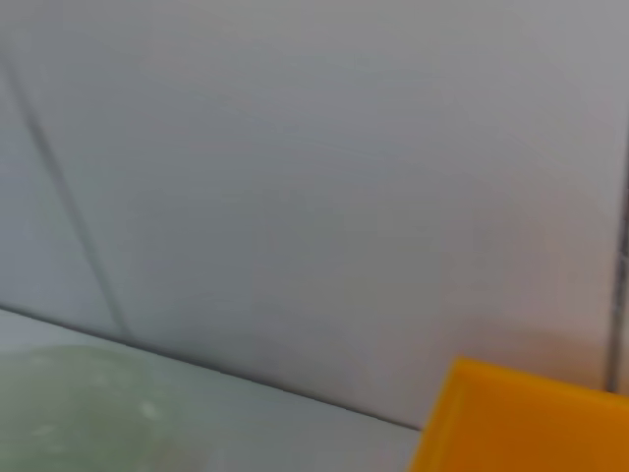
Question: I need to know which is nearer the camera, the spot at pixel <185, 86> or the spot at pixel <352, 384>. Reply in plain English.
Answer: Closer: the spot at pixel <185, 86>

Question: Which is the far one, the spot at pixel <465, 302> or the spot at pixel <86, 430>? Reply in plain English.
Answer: It's the spot at pixel <86, 430>.

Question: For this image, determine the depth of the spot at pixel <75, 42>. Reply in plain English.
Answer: Somewhere near 375 mm.

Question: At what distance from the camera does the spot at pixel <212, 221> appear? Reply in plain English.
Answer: 415 mm from the camera.

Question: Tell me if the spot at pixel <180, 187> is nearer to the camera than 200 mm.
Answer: no

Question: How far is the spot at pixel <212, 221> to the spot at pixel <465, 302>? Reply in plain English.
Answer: Looks like 179 mm.

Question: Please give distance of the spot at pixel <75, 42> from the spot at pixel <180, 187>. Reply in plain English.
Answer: Roughly 109 mm in a straight line.

